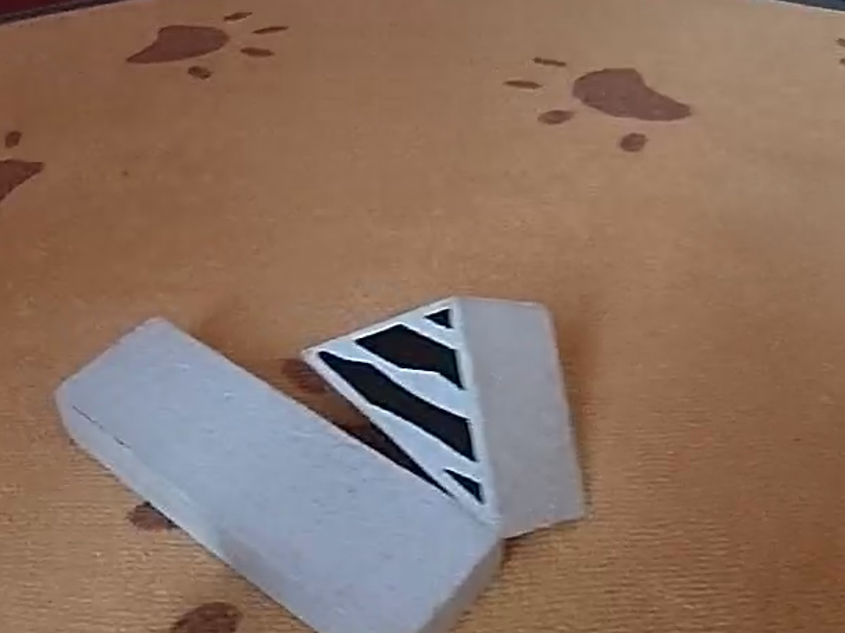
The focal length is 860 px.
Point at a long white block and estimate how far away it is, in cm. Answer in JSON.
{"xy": [369, 553], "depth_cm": 13.9}
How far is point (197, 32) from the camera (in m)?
0.327
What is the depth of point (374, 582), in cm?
13.6
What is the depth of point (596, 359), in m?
0.187
